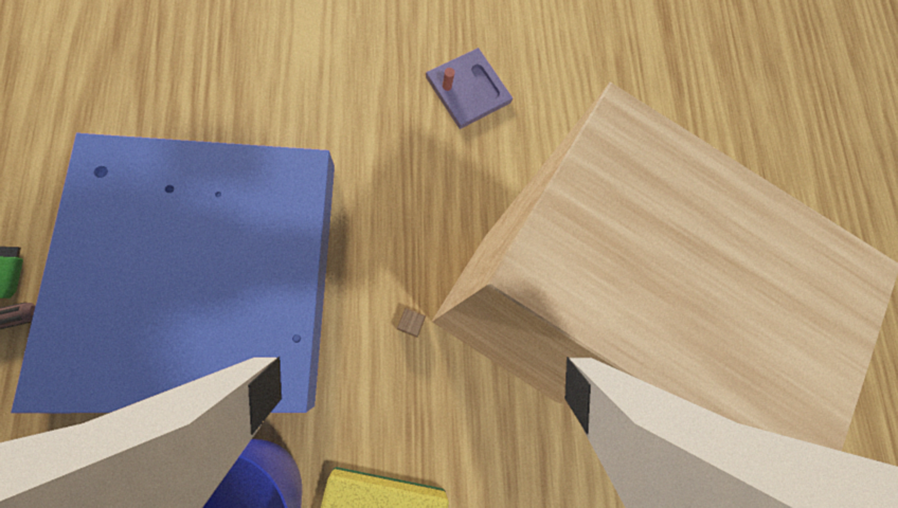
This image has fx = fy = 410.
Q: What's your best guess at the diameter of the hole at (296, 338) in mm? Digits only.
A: 6
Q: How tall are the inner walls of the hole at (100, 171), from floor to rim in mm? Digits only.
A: 5
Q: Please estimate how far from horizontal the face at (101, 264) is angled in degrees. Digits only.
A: 0
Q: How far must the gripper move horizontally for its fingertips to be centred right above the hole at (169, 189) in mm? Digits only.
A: 231
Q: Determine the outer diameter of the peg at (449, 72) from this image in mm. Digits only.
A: 10
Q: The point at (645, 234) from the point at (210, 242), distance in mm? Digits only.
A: 309
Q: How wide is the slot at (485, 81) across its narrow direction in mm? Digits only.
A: 13
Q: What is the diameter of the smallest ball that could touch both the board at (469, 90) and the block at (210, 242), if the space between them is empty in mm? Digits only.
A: 122
